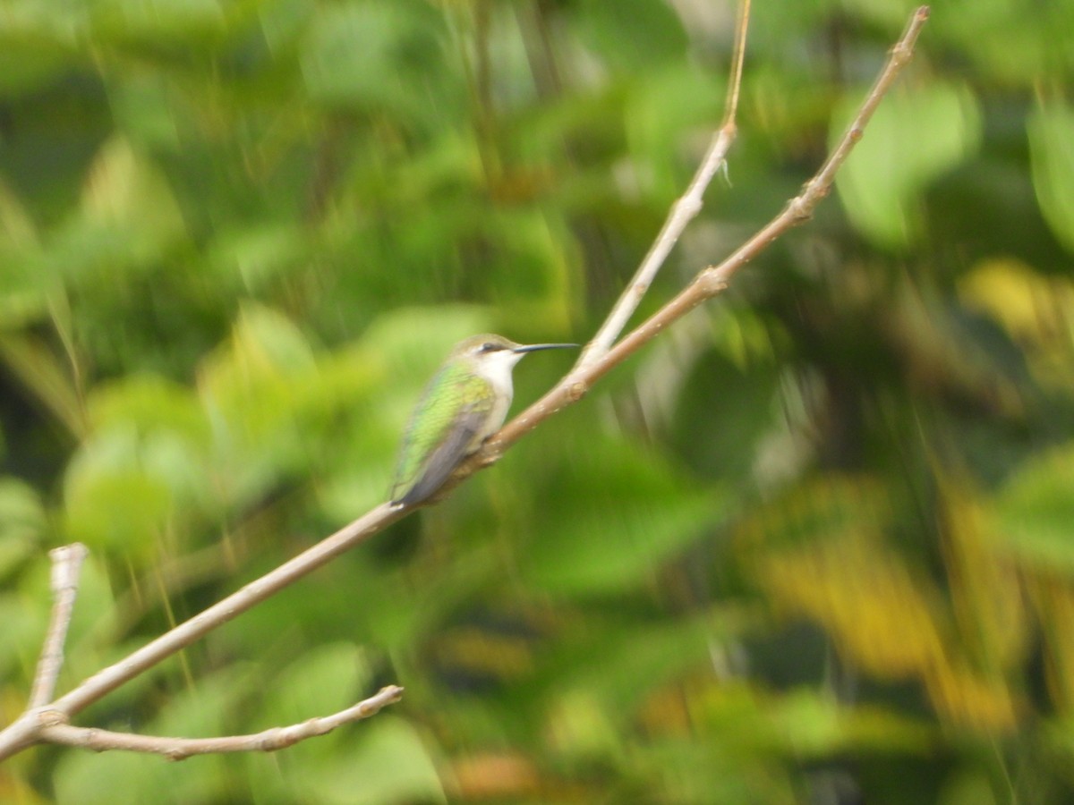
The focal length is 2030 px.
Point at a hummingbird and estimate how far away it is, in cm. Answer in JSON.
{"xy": [457, 413], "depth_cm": 56.0}
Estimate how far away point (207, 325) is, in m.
0.559
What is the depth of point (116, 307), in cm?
55.6
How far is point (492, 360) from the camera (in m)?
0.587
